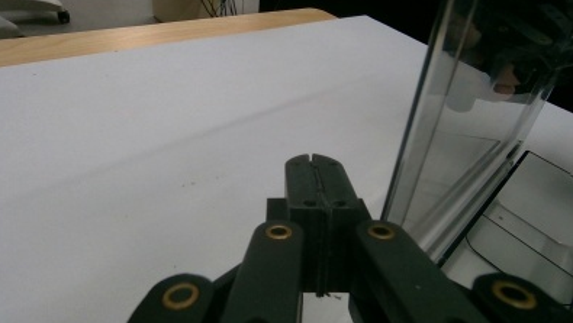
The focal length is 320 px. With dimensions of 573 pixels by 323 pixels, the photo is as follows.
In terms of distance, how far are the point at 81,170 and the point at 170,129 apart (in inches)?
2.42

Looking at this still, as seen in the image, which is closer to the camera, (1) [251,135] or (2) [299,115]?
(1) [251,135]

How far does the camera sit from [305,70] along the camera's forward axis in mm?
328

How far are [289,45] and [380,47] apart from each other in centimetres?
13.8

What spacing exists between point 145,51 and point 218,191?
184mm

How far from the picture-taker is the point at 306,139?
0.790ft

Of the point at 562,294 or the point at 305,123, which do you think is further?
the point at 305,123

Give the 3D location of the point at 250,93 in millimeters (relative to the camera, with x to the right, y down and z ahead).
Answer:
(-32, -59, 273)

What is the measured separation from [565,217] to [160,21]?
2008 mm

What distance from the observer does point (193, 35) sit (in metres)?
0.379

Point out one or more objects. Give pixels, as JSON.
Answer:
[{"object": "lid", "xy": [472, 113]}]

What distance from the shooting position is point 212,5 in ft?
4.843

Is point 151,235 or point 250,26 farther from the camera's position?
point 250,26

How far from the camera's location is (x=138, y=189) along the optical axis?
175mm

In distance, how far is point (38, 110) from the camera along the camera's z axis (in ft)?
0.670

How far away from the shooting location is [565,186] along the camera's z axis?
0.265 meters

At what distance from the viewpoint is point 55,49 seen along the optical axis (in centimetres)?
29.4

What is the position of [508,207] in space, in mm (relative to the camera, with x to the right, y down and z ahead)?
(160, 34, 229)
